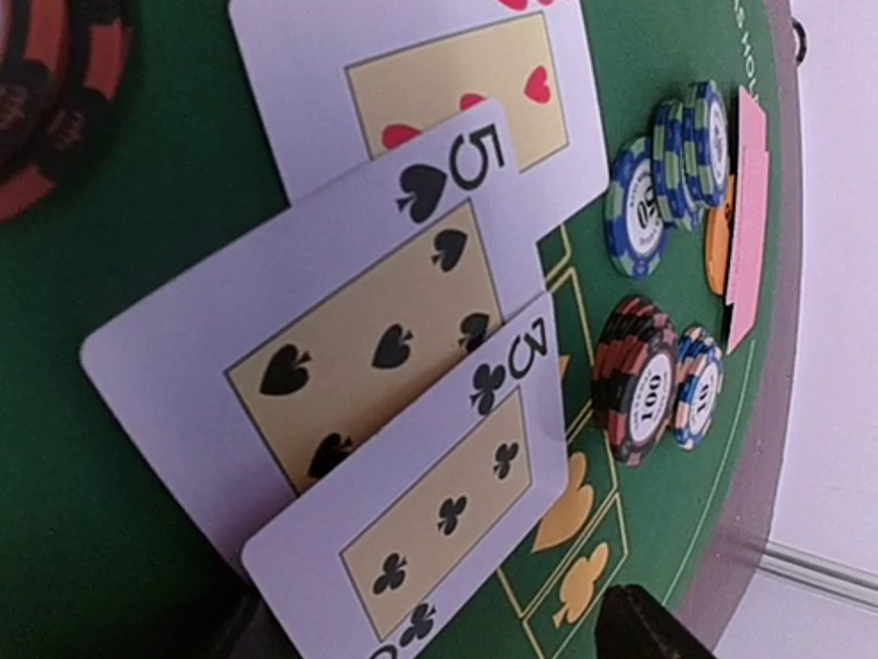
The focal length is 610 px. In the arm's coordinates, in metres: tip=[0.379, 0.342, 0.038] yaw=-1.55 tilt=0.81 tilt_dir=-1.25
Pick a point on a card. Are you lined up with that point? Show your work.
Card: at (373, 561)
Spot straight below the gripper: (360, 575)
Offset right in the image ≈ 0.003 m
Offset up in the image ≈ 0.001 m
Image right, in the arm's axes = (cos(yaw), sin(yaw)) = (cos(-1.55), sin(-1.55)) = (0.021, -1.000)
Image up, in the arm's axes = (-sin(yaw), cos(yaw)) = (1.000, 0.021)
Move = offset right · image right + offset up · image up = 0.003 · (0.021, -1.000) + 0.001 · (1.000, 0.021) = (0.001, -0.003) m
Goal = tip + move = (0.379, 0.342) + (0.001, -0.003) = (0.380, 0.339) m
Distance to move = √(0.001² + (-0.003)²) = 0.003 m
Lined up (within 0.02 m)? 0.003 < 0.02, so yes
